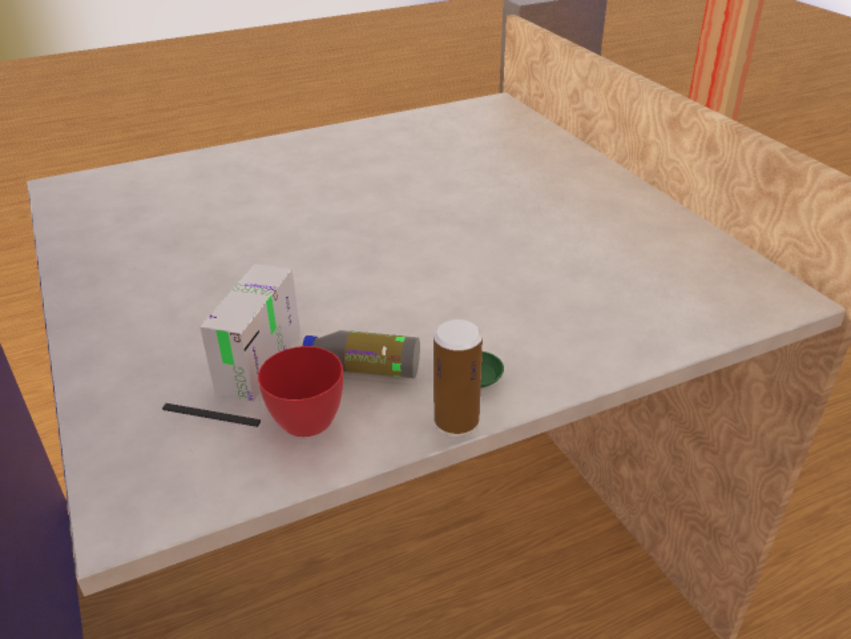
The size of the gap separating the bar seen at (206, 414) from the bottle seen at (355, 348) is 10.5cm.
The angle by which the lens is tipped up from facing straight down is 54 degrees.
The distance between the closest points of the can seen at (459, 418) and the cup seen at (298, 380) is 10.3cm.
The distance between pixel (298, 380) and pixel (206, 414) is 11.5cm.
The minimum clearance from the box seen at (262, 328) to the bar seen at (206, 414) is 3.1cm.
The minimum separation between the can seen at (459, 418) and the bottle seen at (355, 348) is 5.7cm.
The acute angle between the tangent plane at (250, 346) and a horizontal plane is 89 degrees.
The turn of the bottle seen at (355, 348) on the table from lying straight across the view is 10 degrees.
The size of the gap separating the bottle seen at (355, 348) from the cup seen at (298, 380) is 3.4cm.
